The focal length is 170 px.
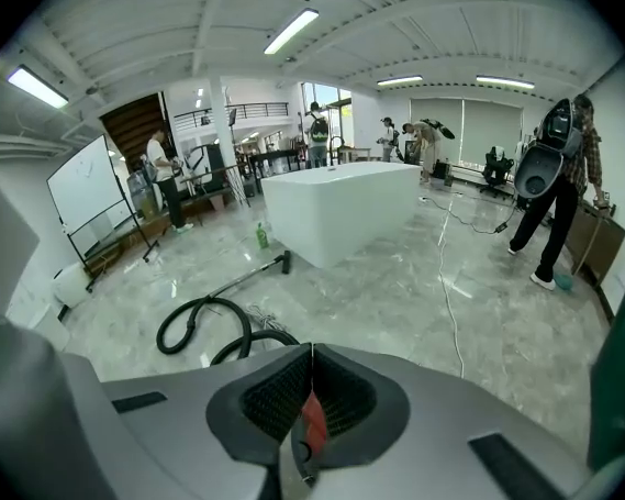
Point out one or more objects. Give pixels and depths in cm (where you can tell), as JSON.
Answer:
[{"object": "vacuum", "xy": [313, 423]}, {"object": "large white block", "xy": [342, 209], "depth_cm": 102.2}]

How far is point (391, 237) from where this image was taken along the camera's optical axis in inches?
56.84

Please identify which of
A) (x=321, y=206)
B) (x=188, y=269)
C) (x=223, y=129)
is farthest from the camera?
(x=223, y=129)

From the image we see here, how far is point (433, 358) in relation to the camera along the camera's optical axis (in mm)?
546

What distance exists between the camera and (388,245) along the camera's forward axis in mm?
1339

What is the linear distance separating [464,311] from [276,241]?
1.597 m

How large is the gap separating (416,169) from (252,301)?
1.903 m

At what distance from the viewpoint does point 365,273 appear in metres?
1.081

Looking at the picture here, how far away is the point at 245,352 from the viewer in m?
0.592

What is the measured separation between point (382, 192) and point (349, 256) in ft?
1.853

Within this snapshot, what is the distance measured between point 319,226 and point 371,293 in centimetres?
50.5

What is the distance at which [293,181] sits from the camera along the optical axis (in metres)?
0.988

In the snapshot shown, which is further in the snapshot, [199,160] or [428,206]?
[199,160]

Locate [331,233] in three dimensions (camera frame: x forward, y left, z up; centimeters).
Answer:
(105.5, -11.9, 10.5)

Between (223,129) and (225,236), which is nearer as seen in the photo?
(225,236)

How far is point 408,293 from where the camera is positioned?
2.886 ft

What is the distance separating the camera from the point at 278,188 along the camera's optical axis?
1.181m

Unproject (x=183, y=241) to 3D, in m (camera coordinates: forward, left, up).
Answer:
(2.053, 1.840, 0.154)
